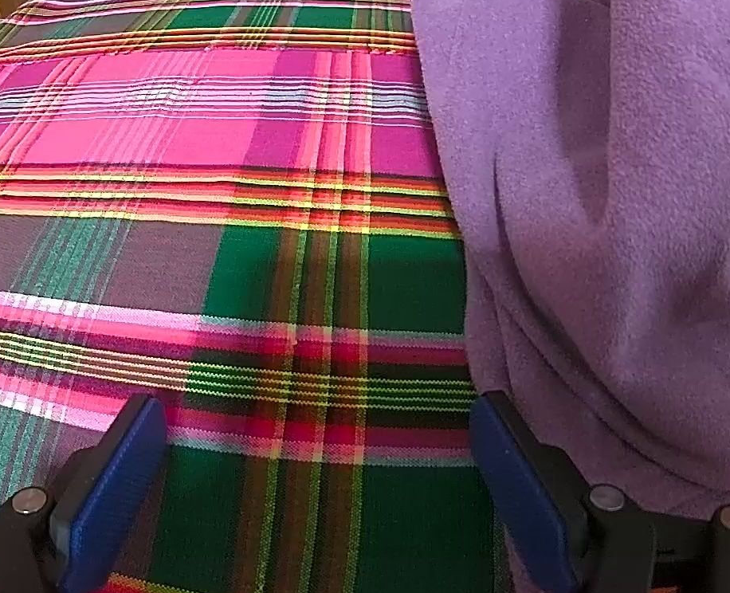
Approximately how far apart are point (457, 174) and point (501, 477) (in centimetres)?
10.2

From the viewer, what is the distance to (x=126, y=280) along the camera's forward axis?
141mm

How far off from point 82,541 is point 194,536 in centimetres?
4.1

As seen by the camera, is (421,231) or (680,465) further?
(421,231)

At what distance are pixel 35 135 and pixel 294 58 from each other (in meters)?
0.135

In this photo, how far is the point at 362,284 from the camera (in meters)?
0.148

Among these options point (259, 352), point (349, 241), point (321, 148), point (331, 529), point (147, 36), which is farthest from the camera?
point (147, 36)

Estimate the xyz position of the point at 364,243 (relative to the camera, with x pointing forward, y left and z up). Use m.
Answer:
(0.157, 0.000, 0.017)

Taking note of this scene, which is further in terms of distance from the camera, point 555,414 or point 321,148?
point 321,148

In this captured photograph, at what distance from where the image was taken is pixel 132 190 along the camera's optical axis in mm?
164

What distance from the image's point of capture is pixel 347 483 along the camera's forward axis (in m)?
0.114

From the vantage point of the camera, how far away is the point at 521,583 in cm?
10.0

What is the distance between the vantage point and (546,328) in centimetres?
13.1

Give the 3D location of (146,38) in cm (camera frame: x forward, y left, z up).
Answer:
(24.0, 12.7, 15.2)

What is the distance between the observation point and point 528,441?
9.4cm

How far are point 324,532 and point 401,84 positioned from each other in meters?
0.193

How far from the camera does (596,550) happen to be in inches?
2.64

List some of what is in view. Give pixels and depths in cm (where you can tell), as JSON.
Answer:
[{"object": "plaid cover", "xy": [181, 204], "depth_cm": 16.2}, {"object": "purple fleece garment", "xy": [643, 204]}]
